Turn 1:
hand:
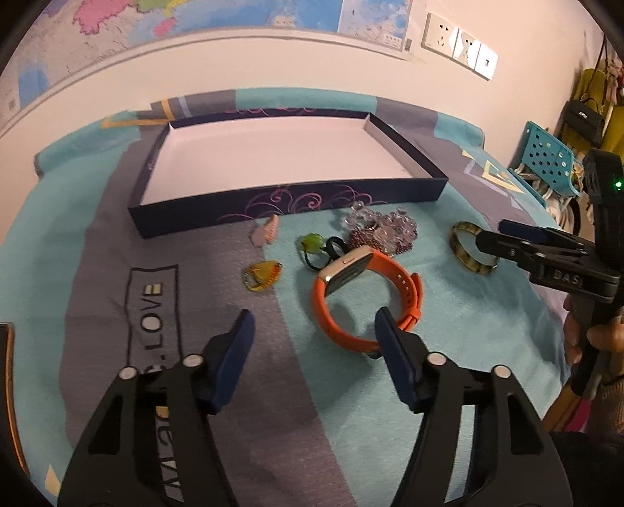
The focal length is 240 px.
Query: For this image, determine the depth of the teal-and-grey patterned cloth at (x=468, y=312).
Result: ~152 millimetres
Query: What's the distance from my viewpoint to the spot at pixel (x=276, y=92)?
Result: ~323 millimetres
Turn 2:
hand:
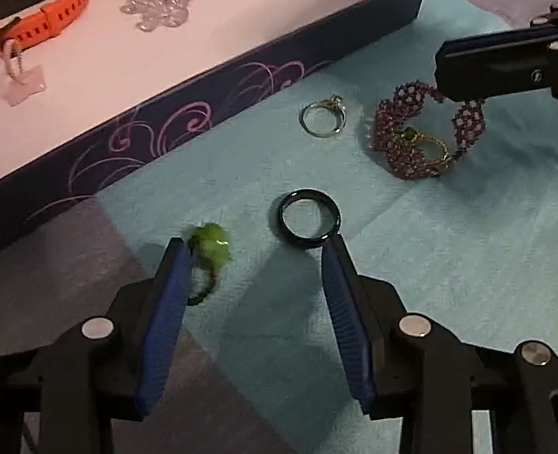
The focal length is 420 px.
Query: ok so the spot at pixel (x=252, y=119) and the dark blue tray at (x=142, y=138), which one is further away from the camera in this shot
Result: the spot at pixel (x=252, y=119)
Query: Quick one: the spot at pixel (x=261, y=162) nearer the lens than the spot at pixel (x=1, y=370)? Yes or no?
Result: no
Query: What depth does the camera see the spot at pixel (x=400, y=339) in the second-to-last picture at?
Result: ~86 millimetres
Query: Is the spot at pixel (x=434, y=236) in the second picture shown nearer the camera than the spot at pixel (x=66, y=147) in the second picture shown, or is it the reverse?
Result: the spot at pixel (x=66, y=147) in the second picture shown
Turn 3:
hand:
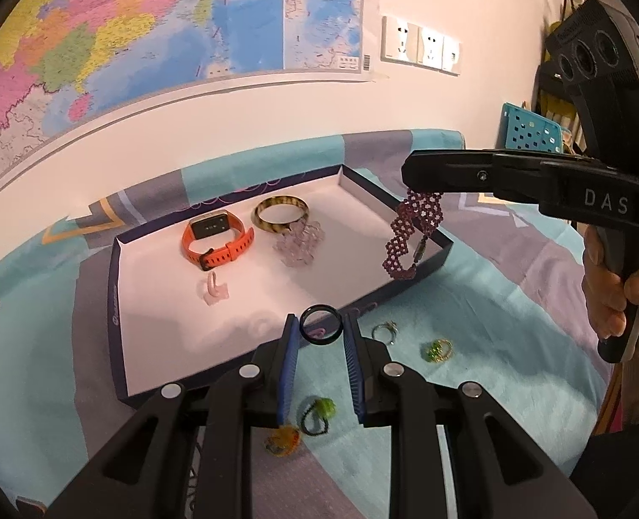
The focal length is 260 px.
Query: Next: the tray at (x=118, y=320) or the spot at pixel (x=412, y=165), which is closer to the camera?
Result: the spot at pixel (x=412, y=165)
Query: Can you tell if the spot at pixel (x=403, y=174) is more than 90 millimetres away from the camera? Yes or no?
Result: yes
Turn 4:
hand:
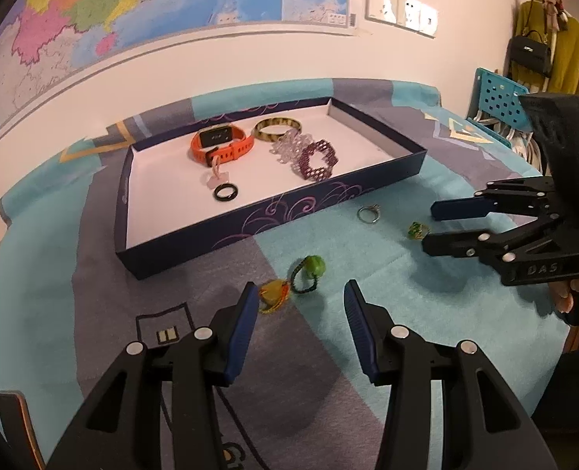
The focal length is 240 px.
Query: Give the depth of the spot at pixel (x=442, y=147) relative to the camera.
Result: ~288 millimetres
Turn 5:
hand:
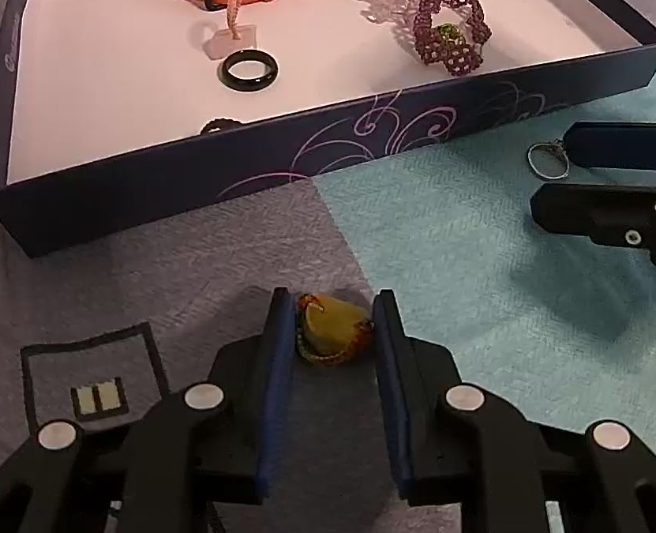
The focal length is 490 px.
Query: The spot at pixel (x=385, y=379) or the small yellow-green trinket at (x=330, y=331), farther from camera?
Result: the small yellow-green trinket at (x=330, y=331)
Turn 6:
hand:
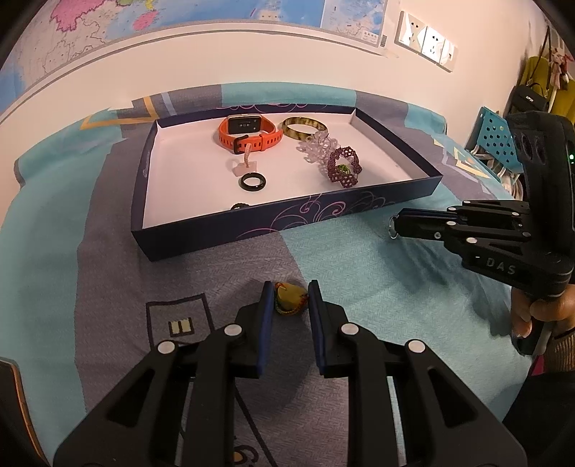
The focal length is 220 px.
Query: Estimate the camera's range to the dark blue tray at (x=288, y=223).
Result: ~156 millimetres
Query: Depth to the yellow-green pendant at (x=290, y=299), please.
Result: ~117 millimetres
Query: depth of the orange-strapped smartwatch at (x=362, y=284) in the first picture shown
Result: ~158 millimetres
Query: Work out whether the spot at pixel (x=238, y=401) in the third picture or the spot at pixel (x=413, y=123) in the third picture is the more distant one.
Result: the spot at pixel (x=413, y=123) in the third picture
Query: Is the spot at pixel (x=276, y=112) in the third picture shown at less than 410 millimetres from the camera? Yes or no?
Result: yes
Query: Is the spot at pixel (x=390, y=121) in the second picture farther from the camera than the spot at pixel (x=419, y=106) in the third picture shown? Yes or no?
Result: no
